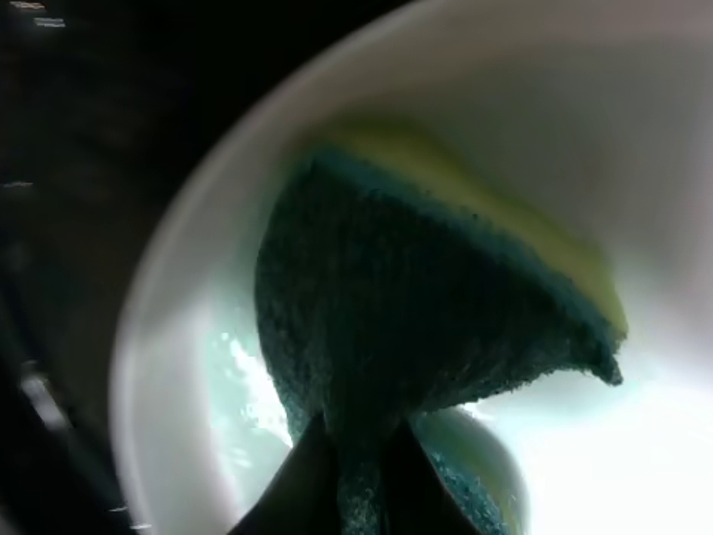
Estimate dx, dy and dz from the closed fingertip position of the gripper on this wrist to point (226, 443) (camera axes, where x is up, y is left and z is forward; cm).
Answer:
(-1.0, 3.1, 2.3)

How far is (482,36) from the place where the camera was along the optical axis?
0.08 metres

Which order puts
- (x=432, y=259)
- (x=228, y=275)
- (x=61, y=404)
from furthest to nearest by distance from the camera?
(x=61, y=404), (x=228, y=275), (x=432, y=259)

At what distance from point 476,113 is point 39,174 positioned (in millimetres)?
91

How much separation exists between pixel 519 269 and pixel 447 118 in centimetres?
3.0

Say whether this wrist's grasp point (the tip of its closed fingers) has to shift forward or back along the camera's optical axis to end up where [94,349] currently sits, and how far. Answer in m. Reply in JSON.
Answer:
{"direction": "forward", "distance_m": 0.022}

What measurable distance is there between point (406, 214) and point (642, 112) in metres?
0.04

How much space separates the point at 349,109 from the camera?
8.8 cm

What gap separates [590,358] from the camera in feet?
0.31

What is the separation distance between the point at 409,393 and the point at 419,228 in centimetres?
2.8

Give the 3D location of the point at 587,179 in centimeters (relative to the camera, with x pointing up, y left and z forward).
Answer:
(1.6, -4.1, 8.6)

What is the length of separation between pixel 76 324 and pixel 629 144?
12.4 centimetres

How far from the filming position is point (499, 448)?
4.32 inches

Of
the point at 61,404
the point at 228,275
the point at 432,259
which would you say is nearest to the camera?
the point at 432,259

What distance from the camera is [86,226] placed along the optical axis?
0.10 metres

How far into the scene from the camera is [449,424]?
4.18 inches

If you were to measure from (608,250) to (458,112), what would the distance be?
39mm

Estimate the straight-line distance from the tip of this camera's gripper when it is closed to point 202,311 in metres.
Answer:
0.04

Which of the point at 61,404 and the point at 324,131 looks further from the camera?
the point at 61,404

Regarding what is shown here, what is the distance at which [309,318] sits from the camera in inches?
3.42

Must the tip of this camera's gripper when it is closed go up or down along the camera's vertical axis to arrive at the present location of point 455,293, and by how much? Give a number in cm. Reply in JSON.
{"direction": "up", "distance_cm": 2.9}

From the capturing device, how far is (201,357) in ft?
0.37

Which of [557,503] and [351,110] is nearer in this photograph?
[351,110]

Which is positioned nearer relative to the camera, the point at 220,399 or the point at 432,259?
the point at 432,259

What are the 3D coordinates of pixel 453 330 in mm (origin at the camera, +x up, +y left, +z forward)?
(-11, -17, 84)

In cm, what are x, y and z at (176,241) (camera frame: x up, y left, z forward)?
(0.6, 3.8, 10.2)

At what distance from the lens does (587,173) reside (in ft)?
0.28
